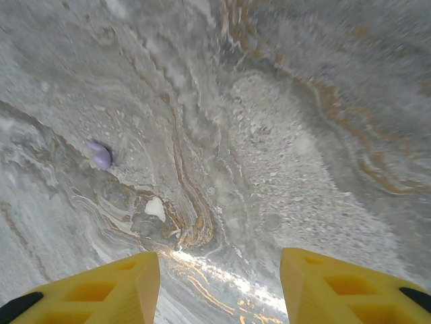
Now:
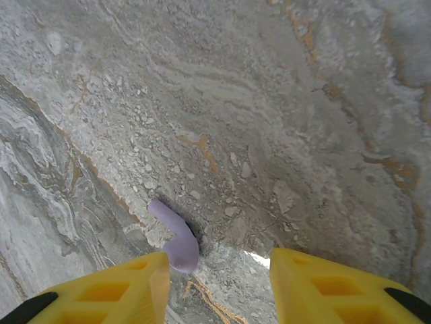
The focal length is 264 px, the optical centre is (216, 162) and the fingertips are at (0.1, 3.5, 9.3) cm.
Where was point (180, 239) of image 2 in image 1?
[101, 153]
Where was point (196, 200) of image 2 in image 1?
[108, 136]
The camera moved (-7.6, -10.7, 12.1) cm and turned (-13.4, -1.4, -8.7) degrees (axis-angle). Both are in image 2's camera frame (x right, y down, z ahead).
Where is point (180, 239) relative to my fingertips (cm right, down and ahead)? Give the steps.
Same point in image 1: (101, 153)
Lens distortion: small
Without the rotation = (101, 153) rotated by (13.4, 1.4, 8.7) degrees = (111, 72)
Shift in y = 72 − 239 = -167 px
Pixels from centre = 72 − 162 = -90 px
Depth = (focal length × move down − pixels from centre × move ahead) / shift = (264 × (-10.7) − (-90) × 12.1) / (-167) = (-2824.8 − (-1089)) / (-167) = -1735.8 / (-167) = 10.4 cm
Right of the camera = (x − centre x) × depth / focal length = (180 − 216) × 10.4 / 264 = -1.4 cm
Down from the camera = (y − centre y) × depth / focal length = (239 − 162) × 10.4 / 264 = 3.0 cm
From the fingertips = (right, down, depth) − fingertips = (-1.4, 3.0, 10.4) − (0.1, 3.5, 9.3) = (-1.5, -0.5, 1.1) cm
Between the fingers? maybe
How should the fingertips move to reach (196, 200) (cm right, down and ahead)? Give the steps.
Same point in image 1: (108, 136)
Lens distortion: small
Without the rotation = (108, 136) rotated by (13.4, 1.4, 8.7) degrees = (120, 55)
Shift in y = 55 − 200 = -145 px
Pixels from centre = 55 − 162 = -107 px
Depth = (focal length × move down − pixels from centre × move ahead) / shift = (264 × (-10.7) − (-107) × 12.1) / (-145) = (-2824.8 − (-1294.7)) / (-145) = -1530.1 / (-145) = 10.6 cm
Right of the camera = (x − centre x) × depth / focal length = (196 − 216) × 10.6 / 264 = -0.8 cm
Down from the camera = (y − centre y) × depth / focal length = (200 − 162) × 10.6 / 264 = 1.5 cm
From the fingertips = (right, down, depth) − fingertips = (-0.8, 1.5, 10.6) − (0.1, 3.5, 9.3) = (-0.9, -2.0, 1.3) cm
Between the fingers? no
